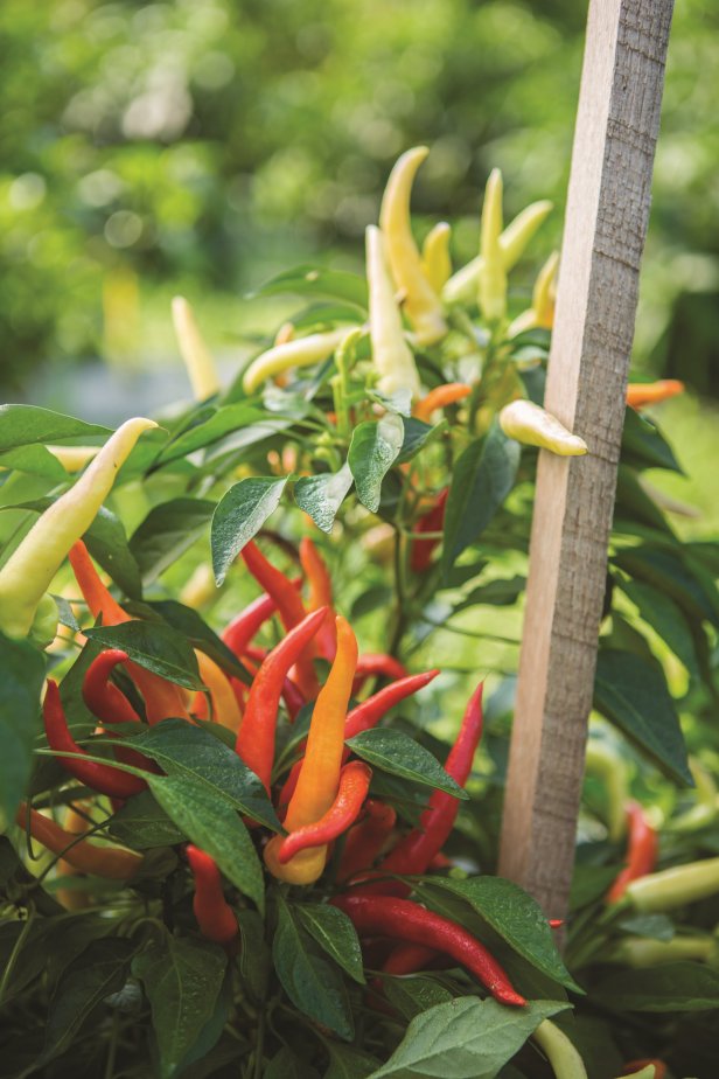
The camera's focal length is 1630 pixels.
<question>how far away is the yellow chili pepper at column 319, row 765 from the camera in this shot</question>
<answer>50.9 cm</answer>
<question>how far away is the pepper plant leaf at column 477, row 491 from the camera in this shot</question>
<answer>56.4 cm</answer>
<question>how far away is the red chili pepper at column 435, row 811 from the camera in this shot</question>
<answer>55.8 cm</answer>
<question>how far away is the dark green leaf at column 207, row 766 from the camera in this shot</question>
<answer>49.4 cm</answer>
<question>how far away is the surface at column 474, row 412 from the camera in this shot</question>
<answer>61.7 cm</answer>
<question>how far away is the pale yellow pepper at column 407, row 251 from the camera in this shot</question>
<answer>63.0 cm</answer>
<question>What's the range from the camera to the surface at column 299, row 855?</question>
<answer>51.2 cm</answer>
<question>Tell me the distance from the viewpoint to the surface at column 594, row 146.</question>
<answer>54.1 cm</answer>
